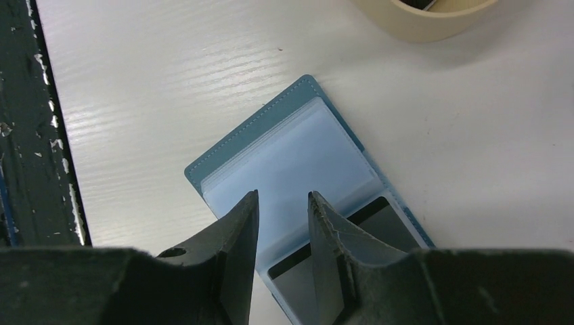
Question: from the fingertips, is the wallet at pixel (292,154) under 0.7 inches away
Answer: No.

